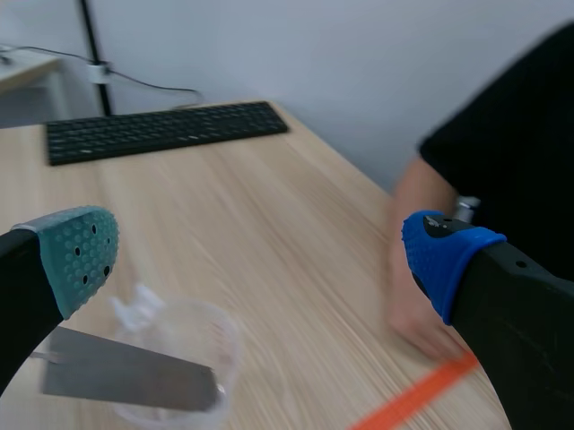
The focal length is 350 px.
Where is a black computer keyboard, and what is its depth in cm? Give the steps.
Pixel: (76, 141)
Opposite edges: (47, 144), (276, 114)
Apparent size = √((276 − 47)² + (144 − 114)²) = 231 px
Real size ≈ 40.6 cm
Distance from the camera = focal length × real size / apparent size = 350 × 40.6 / 231 = 61.5 cm
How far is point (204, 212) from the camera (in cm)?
48.9
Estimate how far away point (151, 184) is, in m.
0.522
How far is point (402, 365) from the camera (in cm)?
35.0
